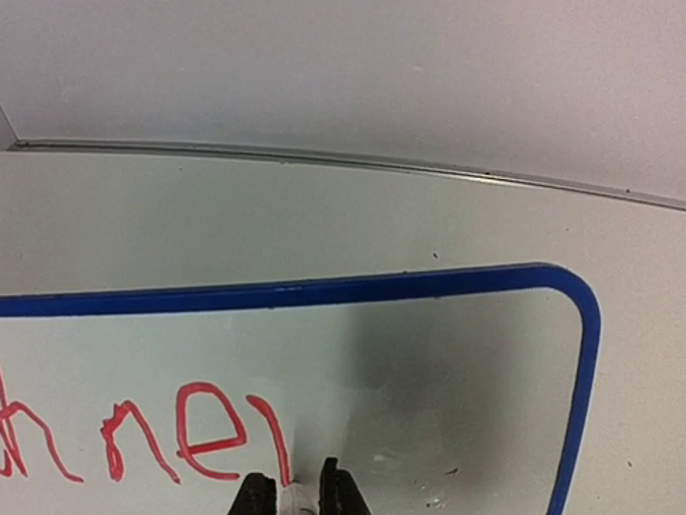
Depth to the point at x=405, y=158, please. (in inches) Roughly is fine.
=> 19
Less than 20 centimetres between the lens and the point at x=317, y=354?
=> Yes.
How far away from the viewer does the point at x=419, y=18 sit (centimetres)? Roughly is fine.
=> 38
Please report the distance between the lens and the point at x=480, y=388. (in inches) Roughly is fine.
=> 5
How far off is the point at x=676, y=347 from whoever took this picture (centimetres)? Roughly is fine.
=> 31
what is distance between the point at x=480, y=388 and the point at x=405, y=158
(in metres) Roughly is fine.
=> 0.39
